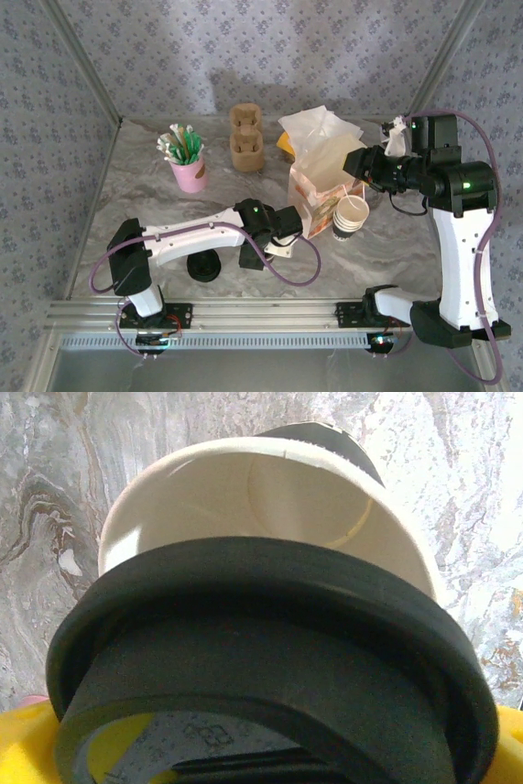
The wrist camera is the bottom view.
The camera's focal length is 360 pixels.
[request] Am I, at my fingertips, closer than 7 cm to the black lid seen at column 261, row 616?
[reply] Yes.
